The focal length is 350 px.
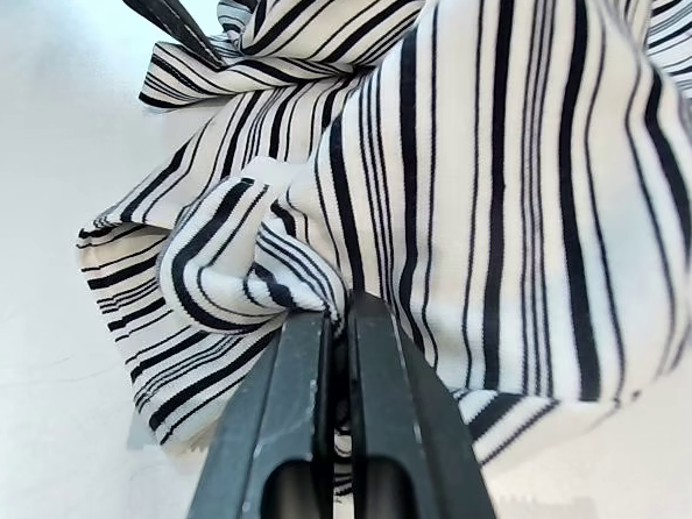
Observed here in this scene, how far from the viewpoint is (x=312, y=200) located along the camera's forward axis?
0.334ft

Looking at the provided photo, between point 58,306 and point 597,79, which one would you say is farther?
point 58,306

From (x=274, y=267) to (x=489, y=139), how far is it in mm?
68

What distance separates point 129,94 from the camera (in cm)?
19.8

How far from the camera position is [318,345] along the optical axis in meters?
0.070

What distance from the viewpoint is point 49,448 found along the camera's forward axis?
111 millimetres

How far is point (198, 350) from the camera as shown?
0.111m

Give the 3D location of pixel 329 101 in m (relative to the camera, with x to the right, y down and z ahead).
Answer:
(-0.007, -0.067, 0.153)

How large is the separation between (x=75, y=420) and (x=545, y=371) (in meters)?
0.145

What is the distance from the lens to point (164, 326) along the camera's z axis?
116 mm

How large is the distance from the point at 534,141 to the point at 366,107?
4.7 centimetres

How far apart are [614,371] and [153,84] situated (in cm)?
22.1

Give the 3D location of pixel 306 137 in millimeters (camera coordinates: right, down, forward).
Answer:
(-16, -51, 151)

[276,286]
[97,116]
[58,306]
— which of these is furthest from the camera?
[97,116]

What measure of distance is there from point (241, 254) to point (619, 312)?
0.100 m

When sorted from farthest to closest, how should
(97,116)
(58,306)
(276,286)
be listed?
(97,116) → (58,306) → (276,286)

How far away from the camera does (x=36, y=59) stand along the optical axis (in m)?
0.223

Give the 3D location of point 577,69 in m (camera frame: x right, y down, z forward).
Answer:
(0.061, -0.050, 0.096)

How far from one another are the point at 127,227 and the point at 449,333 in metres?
0.123

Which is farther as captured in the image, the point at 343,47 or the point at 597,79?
the point at 343,47

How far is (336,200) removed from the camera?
0.327ft

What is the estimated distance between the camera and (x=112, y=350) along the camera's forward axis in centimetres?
12.2

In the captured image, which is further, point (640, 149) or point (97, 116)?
point (97, 116)
